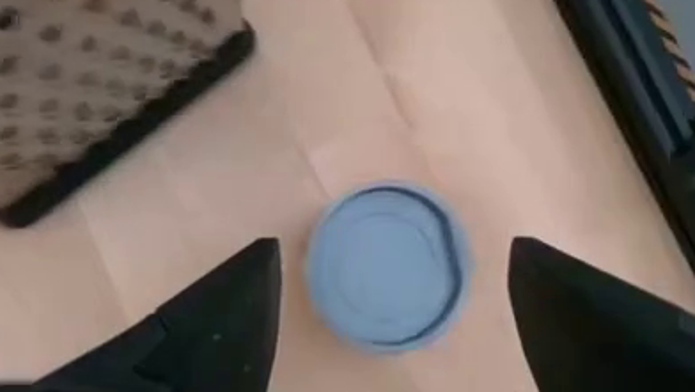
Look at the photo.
- Would cropping away the left half of this picture keep the grater in view?
- No.
- If the grater were pushed farther away from the gripper in the camera view, which side of the gripper would it end up on, right or left?
- Left.
